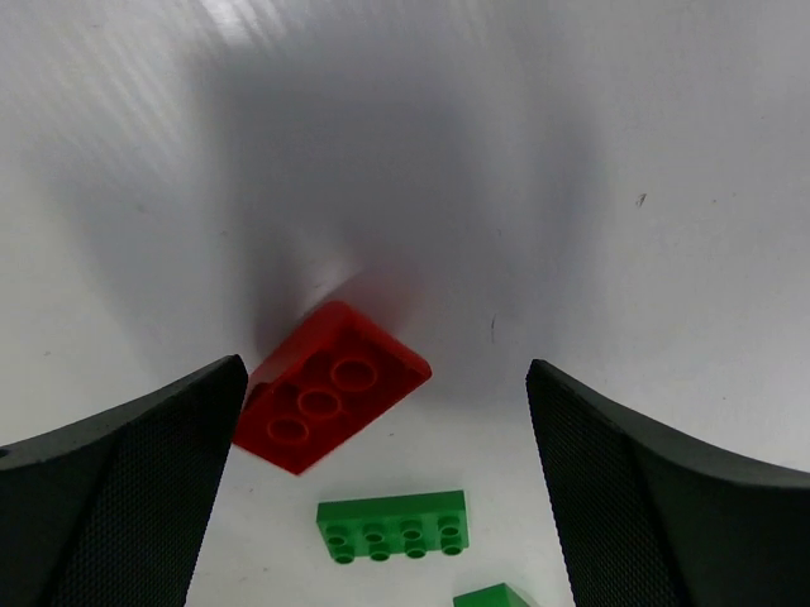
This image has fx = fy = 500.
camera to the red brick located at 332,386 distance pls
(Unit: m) About 0.135 metres
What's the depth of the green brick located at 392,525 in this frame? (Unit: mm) About 205 millimetres
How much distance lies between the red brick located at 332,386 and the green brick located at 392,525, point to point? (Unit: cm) About 10.0 centimetres
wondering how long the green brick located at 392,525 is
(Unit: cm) About 6.1 centimetres
